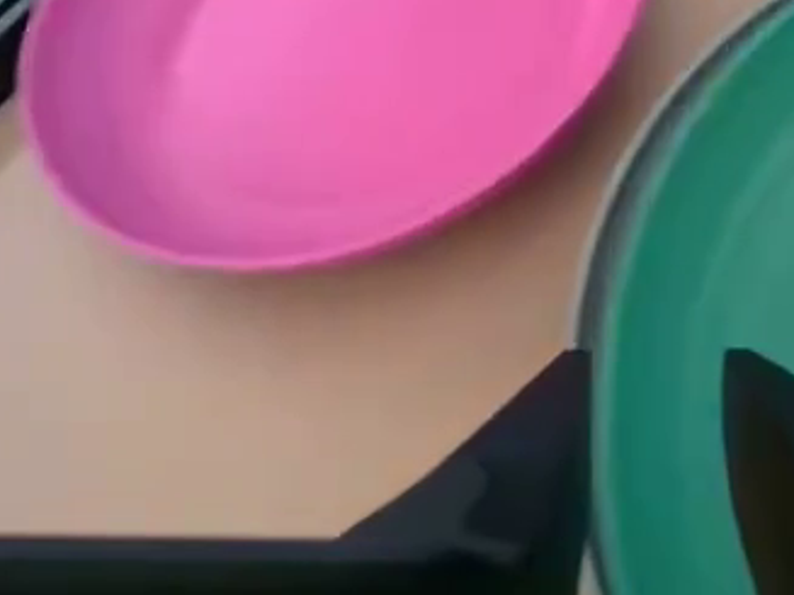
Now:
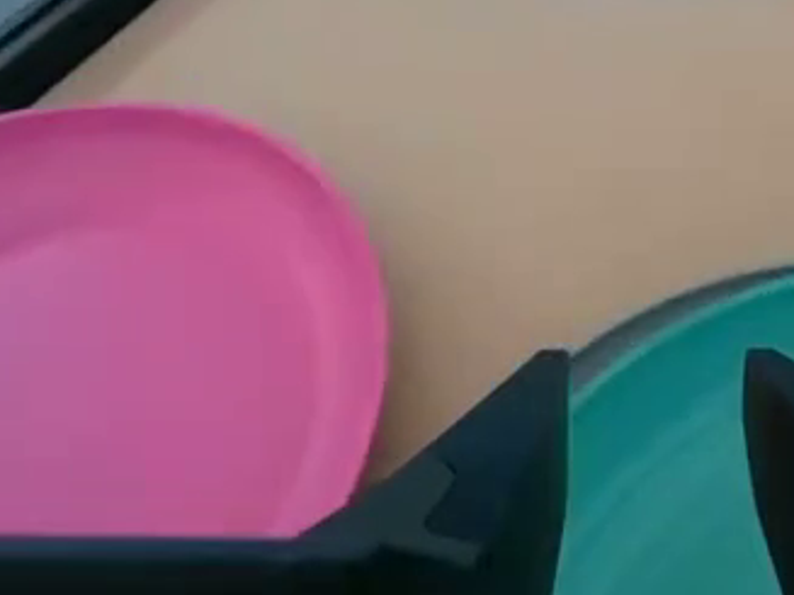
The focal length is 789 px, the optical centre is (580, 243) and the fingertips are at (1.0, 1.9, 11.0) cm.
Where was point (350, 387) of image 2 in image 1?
[608, 22]
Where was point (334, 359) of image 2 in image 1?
[594, 3]
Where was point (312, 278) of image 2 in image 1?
out of view
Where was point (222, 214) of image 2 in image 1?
out of view
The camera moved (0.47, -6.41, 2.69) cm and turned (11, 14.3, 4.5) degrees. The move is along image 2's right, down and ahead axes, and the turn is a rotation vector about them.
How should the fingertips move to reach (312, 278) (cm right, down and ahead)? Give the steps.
In image 1: out of view, so can't triangulate
Estimated depth ≈ 23.3 cm
Right of the camera = (x − centre x) × depth ÷ focal length = (312 − 580) × 23.3 ÷ 789 = -7.9 cm
Down from the camera = (y − centre y) × depth ÷ focal length = (278 − 243) × 23.3 ÷ 789 = 1.0 cm
Offset = (right, down, depth) − fingertips = (-7.9, 1.0, 23.3) − (1.0, 1.9, 11.0) = (-8.9, -0.9, 12.3) cm
Between the fingers? no
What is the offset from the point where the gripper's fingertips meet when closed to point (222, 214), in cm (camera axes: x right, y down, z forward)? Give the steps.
In image 1: out of view, so can't triangulate
Estimated depth ≈ 24.4 cm
Right of the camera = (x − centre x) × depth ÷ focal length = (222 − 580) × 24.4 ÷ 789 = -11.1 cm
Down from the camera = (y − centre y) × depth ÷ focal length = (214 − 243) × 24.4 ÷ 789 = -0.9 cm
Offset = (right, down, depth) − fingertips = (-11.1, -0.9, 24.4) − (1.0, 1.9, 11.0) = (-12.1, -2.8, 13.4) cm
Between the fingers? no
